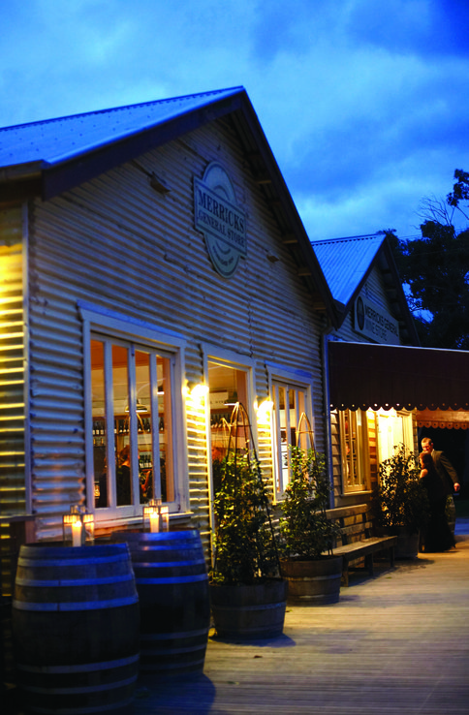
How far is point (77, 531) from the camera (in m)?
5.240
